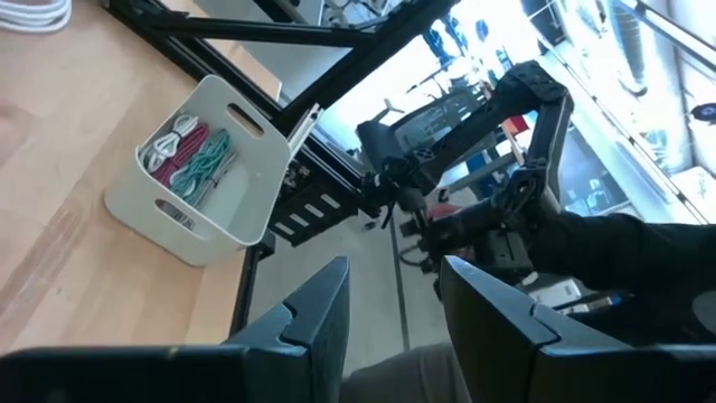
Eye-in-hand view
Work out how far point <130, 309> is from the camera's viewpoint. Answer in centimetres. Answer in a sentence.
The distance from the camera to point <130, 309> is 31.6 cm.
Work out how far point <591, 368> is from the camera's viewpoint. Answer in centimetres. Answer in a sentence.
The distance from the camera to point <591, 368> is 4.6 cm.
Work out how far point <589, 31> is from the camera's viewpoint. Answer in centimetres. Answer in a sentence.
The distance from the camera to point <589, 31> is 424.6 cm.
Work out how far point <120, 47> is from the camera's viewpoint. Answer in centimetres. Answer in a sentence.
The distance from the camera to point <120, 47> is 44.3 cm.
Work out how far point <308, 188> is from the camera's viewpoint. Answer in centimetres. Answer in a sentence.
The distance from the camera to point <308, 188> is 70.2 cm.
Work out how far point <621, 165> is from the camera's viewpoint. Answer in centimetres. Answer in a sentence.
The distance from the camera to point <621, 165> is 436.6 cm.
